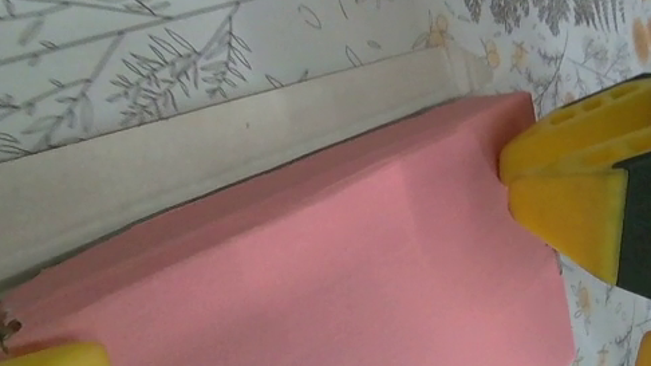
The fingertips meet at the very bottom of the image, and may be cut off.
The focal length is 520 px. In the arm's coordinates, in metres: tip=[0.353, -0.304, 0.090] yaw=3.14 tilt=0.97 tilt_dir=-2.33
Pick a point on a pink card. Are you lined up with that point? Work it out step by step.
Pink card: pixel (343, 323)
Spot straight below the gripper: (251, 342)
Error right in the image ≈ 0.029 m
Error up in the image ≈ 0.002 m
Image right, in the arm's axes = (cos(yaw), sin(yaw)) = (cos(3.14), sin(3.14)) = (-1.000, 0.002)
Image up, in the arm's axes = (-sin(yaw), cos(yaw)) = (-0.002, -1.000)
Move = error right × image right + error up × image up = 0.029 × (-1.000, 0.002) + 0.002 × (-0.002, -1.000) = (-0.029, -0.002) m
Target = tip + move = (0.353, -0.304) + (-0.029, -0.002) = (0.324, -0.306) m
Length of the move = √((-0.029)² + (-0.002)²) = 0.029 m
Lined up (within 0.02 m)? 0.029 ≥ 0.02, so no
